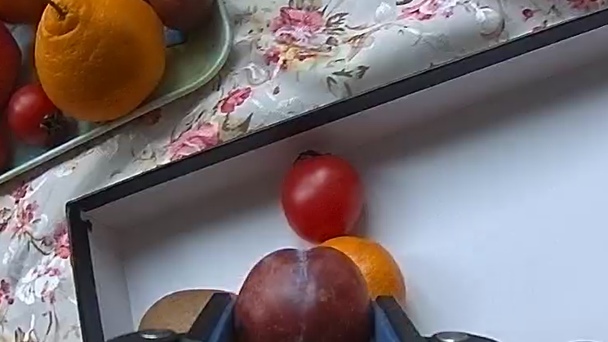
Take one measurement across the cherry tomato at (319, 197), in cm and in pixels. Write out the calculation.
Physical size ≈ 3.3 cm
Endpoints: (281, 197), (362, 197)
Size in pixels = 362 − 281 = 81 px
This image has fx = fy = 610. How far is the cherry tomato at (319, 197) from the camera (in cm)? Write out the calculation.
Depth = focal length × physical size ÷ size in pixels = 610 × 3.3 ÷ 81 = 24.9 cm
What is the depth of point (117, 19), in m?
0.270
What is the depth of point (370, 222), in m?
0.258
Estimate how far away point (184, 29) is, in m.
0.311
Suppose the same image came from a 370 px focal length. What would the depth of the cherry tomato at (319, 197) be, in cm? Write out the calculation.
Depth = focal length × physical size ÷ size in pixels = 370 × 3.3 ÷ 81 = 15.1 cm
